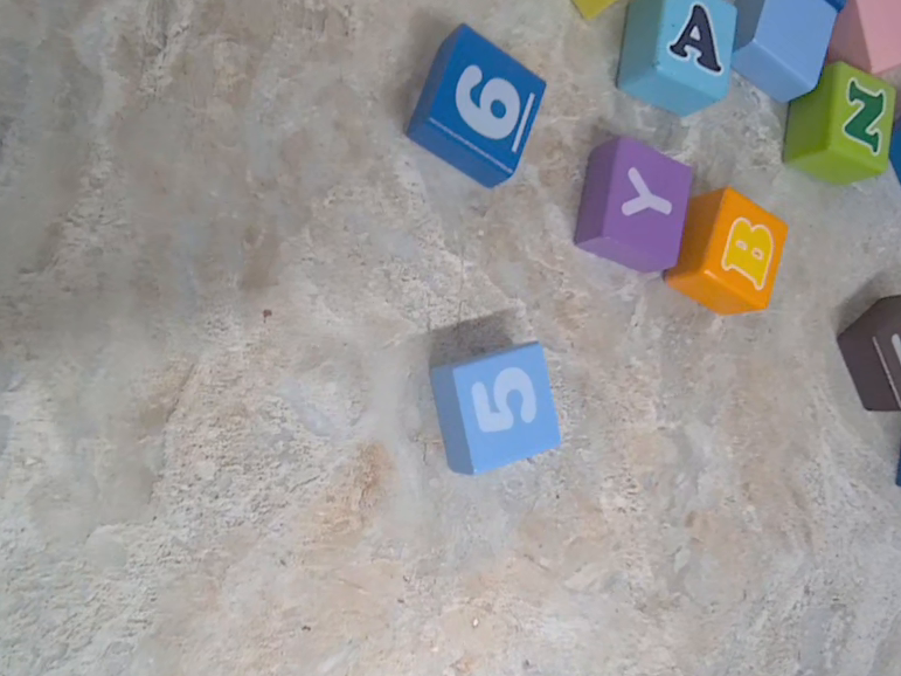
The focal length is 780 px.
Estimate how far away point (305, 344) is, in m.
0.211
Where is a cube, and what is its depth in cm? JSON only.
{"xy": [475, 114], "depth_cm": 21.3}
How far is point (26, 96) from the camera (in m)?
0.184
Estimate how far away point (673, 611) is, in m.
0.260
